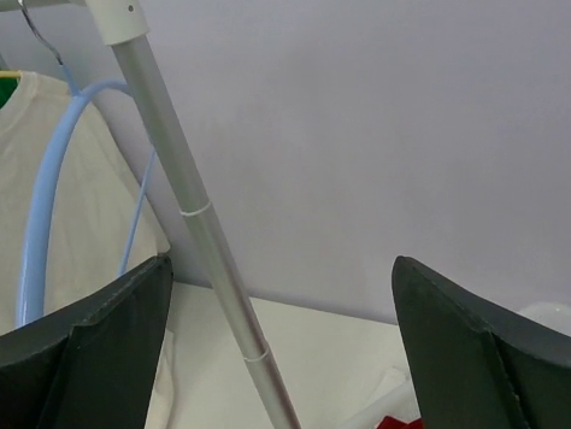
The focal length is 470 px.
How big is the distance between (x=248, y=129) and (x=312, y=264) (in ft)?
0.74

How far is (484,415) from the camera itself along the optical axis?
84 millimetres

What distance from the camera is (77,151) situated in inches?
24.71

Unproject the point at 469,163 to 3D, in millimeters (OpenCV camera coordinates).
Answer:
(198, -55, 506)

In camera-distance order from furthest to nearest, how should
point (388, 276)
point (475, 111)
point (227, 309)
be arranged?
point (388, 276) > point (475, 111) > point (227, 309)

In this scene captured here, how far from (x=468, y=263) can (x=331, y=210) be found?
0.601 ft

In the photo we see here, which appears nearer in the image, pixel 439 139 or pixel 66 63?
pixel 439 139

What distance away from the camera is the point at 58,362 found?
77 mm

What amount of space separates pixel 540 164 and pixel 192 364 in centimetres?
54.3

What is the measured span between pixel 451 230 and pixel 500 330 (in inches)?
20.00

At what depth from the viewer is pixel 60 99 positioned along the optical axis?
0.61 m

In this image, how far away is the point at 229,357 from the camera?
71.4 cm

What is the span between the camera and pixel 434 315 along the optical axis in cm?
11.2

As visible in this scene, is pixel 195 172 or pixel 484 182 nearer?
pixel 195 172

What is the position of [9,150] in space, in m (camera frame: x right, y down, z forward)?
(-0.319, -0.074, 0.539)

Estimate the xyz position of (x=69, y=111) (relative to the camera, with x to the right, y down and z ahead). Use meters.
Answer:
(-0.135, -0.064, 0.292)

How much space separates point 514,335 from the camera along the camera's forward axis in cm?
8.3

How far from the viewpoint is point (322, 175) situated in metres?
0.60

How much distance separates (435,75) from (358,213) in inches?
8.25

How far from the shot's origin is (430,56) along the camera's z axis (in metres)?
0.46

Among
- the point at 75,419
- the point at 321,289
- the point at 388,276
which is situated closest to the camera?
the point at 75,419

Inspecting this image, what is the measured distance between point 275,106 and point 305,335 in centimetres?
34.9

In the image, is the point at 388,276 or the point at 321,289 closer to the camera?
the point at 388,276
